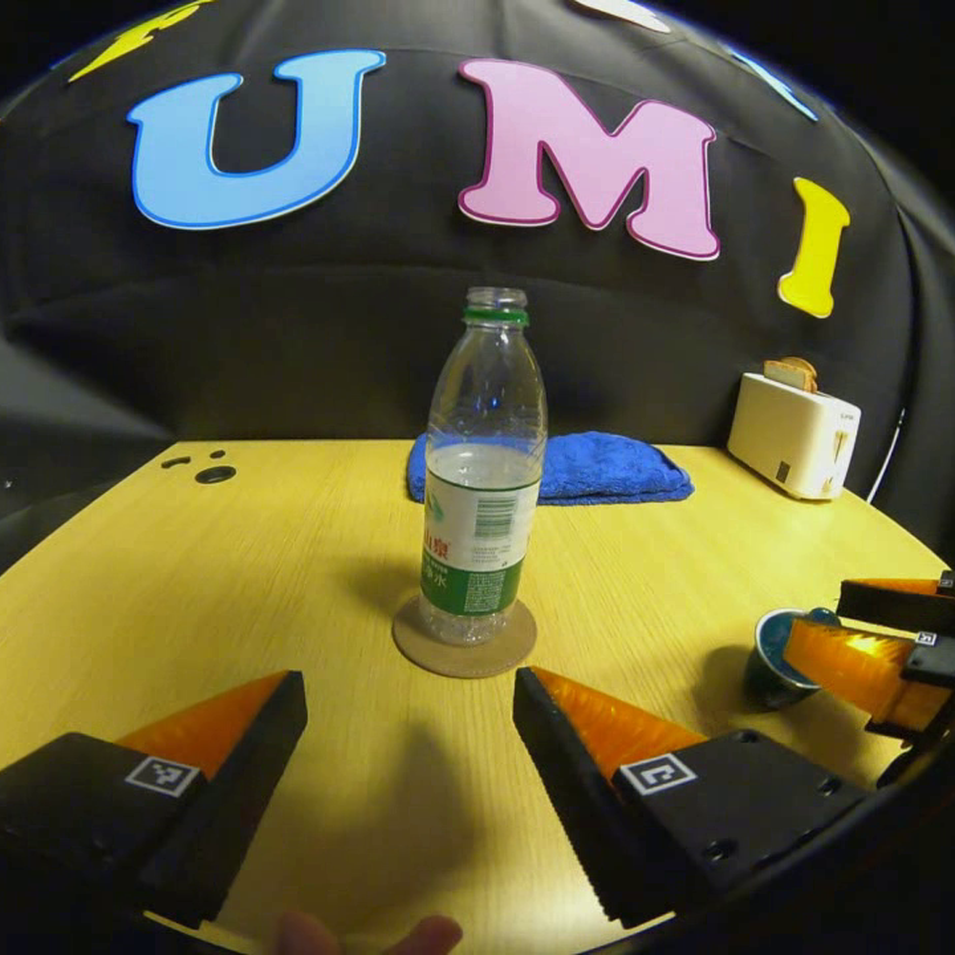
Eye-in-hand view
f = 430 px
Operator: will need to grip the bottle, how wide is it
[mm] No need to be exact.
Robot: 55
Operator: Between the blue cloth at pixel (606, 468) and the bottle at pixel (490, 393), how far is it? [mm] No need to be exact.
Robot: 291
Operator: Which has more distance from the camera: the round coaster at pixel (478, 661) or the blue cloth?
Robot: blue cloth
